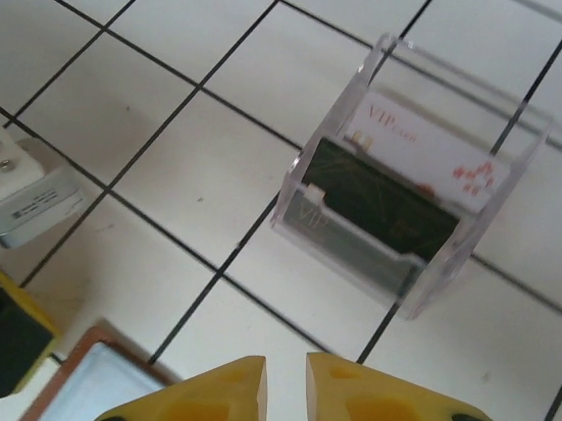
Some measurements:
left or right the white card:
right
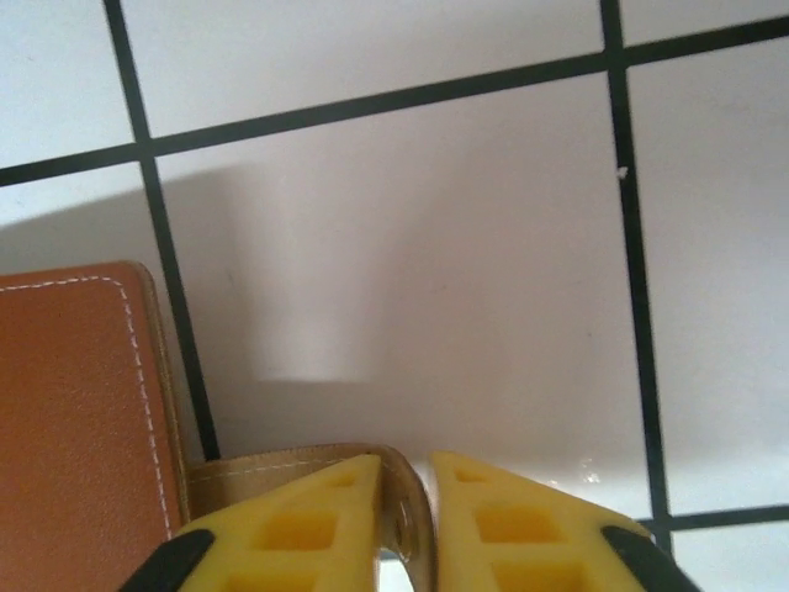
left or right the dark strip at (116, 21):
left
